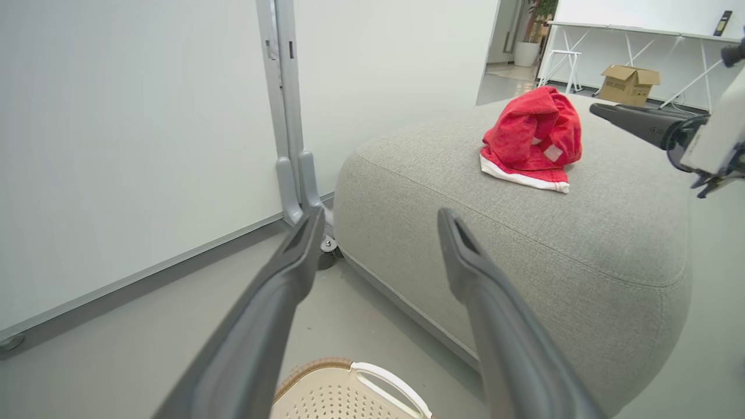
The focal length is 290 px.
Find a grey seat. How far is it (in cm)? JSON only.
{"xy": [588, 246], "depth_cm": 32.9}
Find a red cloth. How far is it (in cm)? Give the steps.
Location: (534, 144)
Edges: (515, 173), (567, 99)
Size in pixels = sqrt((567 - 515)^2 + (173 - 99)^2) = 90 px
True size: about 13.4 cm
Distance from the camera = focal length * true size / size in pixels = 290 * 13.4 / 90 = 43.2 cm
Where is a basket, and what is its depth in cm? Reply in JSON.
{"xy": [327, 391], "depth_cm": 40.0}
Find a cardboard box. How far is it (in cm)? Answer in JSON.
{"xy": [630, 82], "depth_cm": 281.4}
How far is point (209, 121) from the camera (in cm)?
57.4
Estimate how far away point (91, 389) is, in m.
0.455
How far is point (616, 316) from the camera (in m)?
0.300
